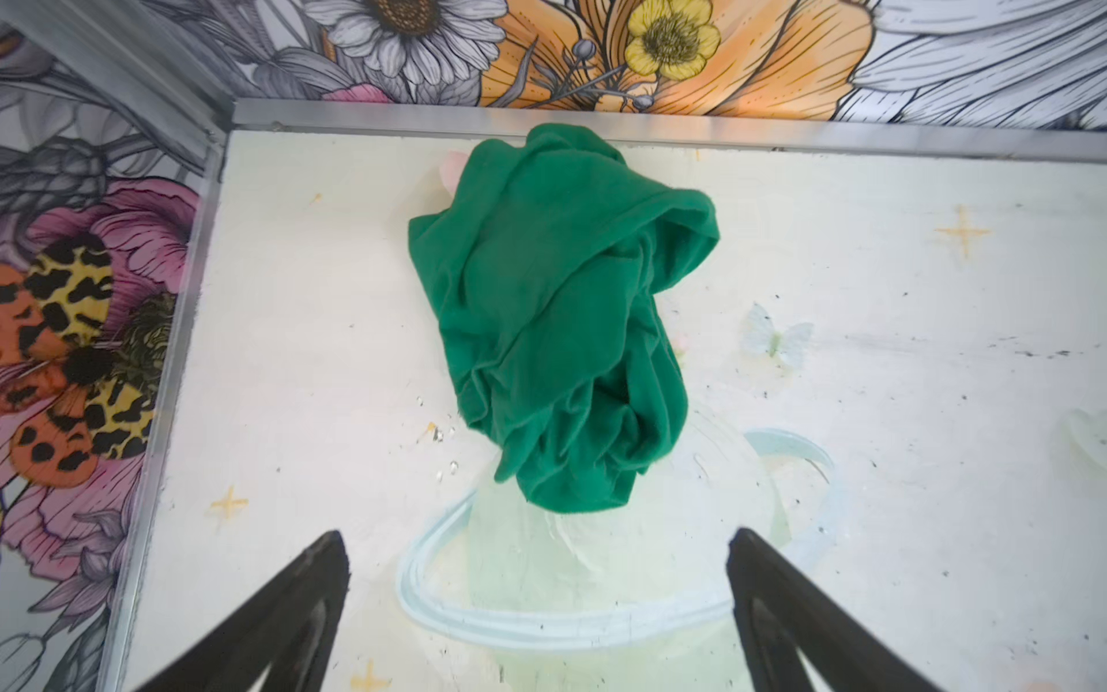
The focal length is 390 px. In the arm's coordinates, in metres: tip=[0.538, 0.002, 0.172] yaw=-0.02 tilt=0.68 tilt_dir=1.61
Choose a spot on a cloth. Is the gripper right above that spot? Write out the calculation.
Cloth: pixel (555, 246)
Going straight down, the gripper lands at: (546, 482)
Gap right in the image: about 0.006 m
Gap up in the image: about 0.099 m
Image right, in the arm's axes = (cos(yaw), sin(yaw)) = (cos(-0.02), sin(-0.02)) = (1.000, -0.020)
Image up, in the arm's axes = (-sin(yaw), cos(yaw)) = (0.020, 1.000)
Move = gap right * image right + gap up * image up = 0.006 * (1.000, -0.020) + 0.099 * (0.020, 1.000) = (0.008, 0.099) m
Goal = tip + move = (0.538, 0.002) + (0.008, 0.099) = (0.546, 0.101) m
Length of the move = sqrt(0.008^2 + 0.099^2) = 0.099 m
Lined up (within 0.02 m)? 0.099 >= 0.02, so no
